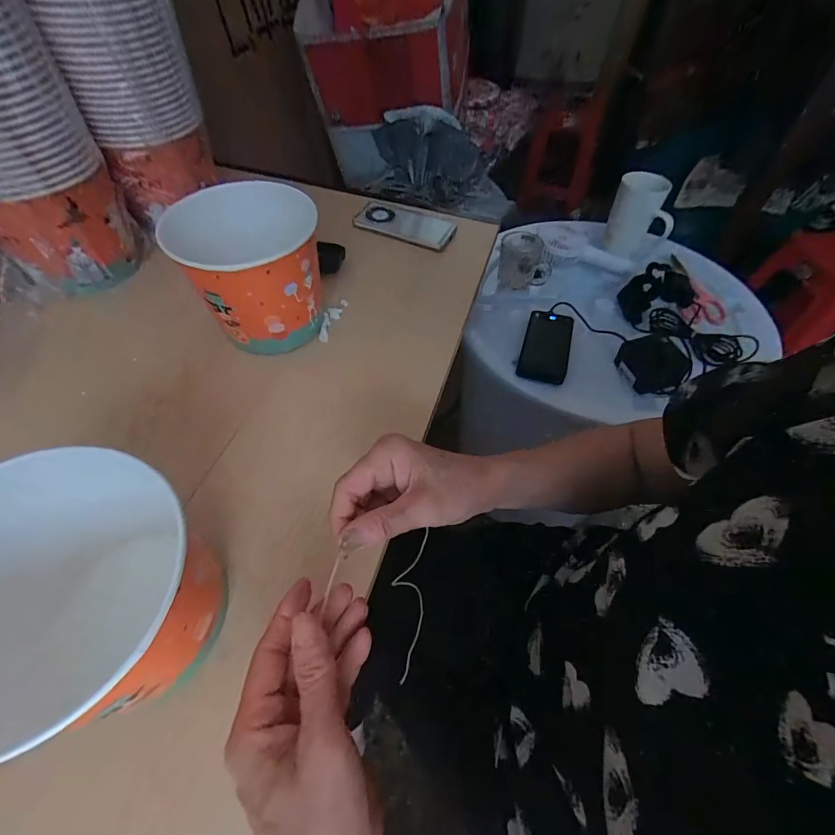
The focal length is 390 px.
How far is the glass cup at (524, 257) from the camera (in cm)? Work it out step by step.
Opposite edges: (519, 230), (519, 290)
Actual size across the view: about 11.2 cm
Apparent size = 290 - 230 = 60 px
Depth = focal length * actual size / apparent size = 390 * 11.2 / 60 = 72.8 cm
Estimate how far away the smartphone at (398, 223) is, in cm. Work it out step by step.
Opposite edges: (361, 210), (452, 238)
Actual size across the view: about 16.0 cm
Apparent size = sqrt((452 - 361)^2 + (238 - 210)^2) = 95 px
Depth = focal length * actual size / apparent size = 390 * 16.0 / 95 = 65.7 cm
